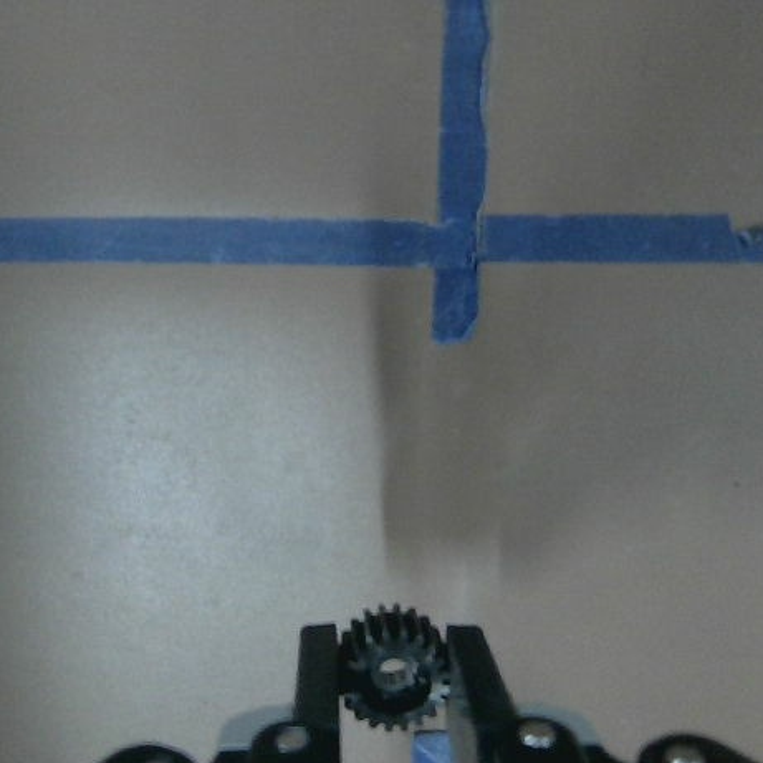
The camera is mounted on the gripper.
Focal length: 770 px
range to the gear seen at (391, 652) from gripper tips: 0.010 metres.
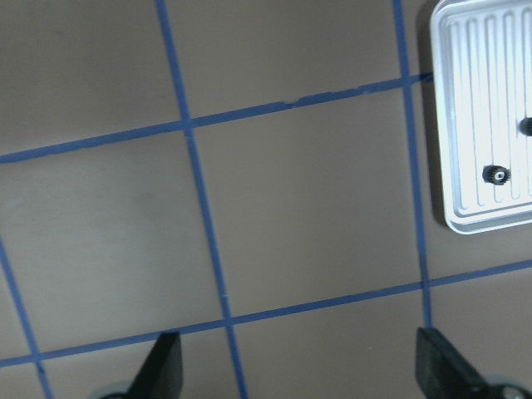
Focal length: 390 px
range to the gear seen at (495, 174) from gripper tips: 0.376 metres.
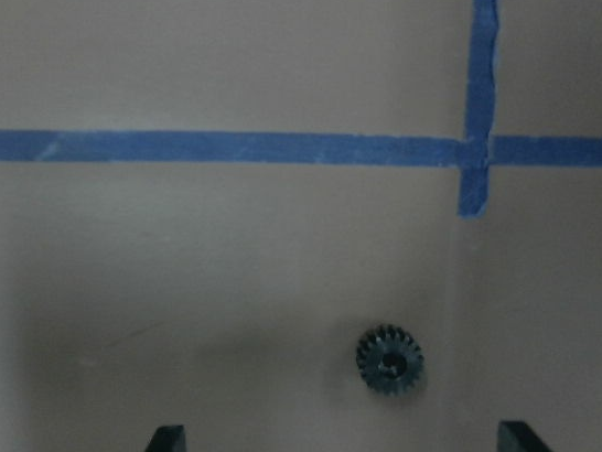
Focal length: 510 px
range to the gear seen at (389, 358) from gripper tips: 0.031 metres.
